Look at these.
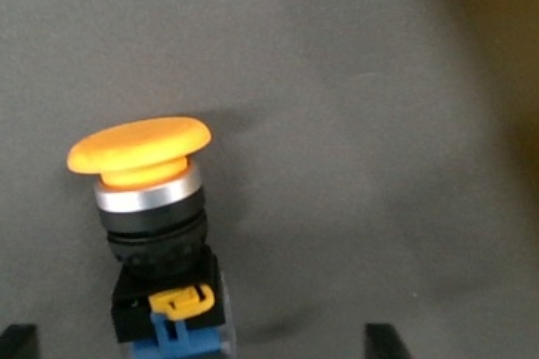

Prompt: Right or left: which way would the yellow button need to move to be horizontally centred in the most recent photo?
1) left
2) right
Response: 2

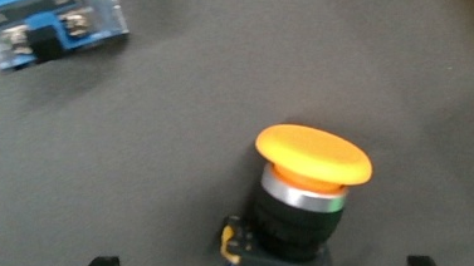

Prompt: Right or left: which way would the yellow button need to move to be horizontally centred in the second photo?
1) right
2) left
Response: 2

